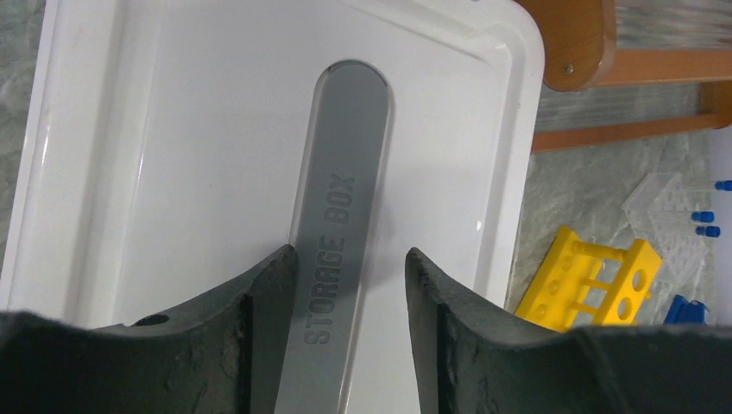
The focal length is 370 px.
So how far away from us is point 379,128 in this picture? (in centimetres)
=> 15.9 cm
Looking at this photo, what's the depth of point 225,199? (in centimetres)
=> 13.5 cm
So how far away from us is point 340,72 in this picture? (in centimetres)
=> 15.1 cm
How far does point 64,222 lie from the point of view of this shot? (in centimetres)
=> 11.7 cm
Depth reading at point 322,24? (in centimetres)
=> 14.7 cm
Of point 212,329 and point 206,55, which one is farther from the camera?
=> point 206,55
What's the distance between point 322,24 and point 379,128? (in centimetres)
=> 4.7 cm
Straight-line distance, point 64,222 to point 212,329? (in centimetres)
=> 8.2 cm
